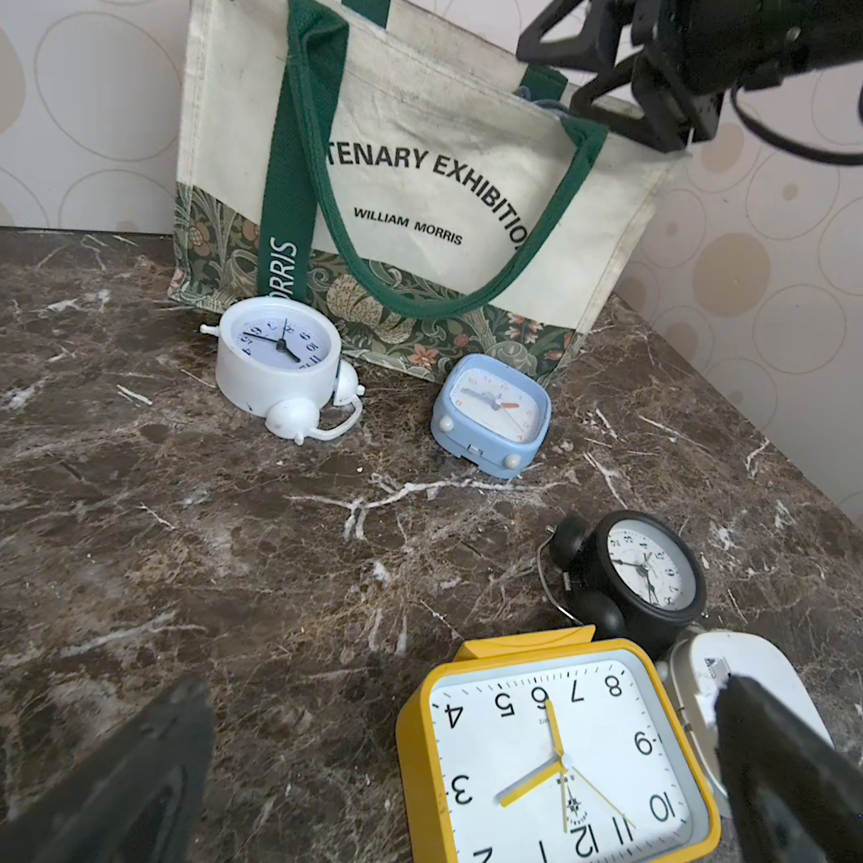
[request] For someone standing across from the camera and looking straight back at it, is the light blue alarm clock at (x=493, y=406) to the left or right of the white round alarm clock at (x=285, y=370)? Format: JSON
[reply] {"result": "left"}
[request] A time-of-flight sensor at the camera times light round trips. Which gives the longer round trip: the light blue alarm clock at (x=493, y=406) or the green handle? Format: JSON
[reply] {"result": "the light blue alarm clock"}
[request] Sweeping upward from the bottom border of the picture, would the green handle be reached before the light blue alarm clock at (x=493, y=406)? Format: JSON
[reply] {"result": "no"}
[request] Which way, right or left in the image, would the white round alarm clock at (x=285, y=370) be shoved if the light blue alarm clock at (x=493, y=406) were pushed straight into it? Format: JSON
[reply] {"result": "left"}
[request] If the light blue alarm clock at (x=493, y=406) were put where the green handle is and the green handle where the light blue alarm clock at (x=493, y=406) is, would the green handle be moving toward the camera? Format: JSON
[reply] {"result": "no"}
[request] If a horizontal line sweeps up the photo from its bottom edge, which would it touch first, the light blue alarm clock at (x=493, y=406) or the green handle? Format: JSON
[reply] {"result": "the light blue alarm clock"}
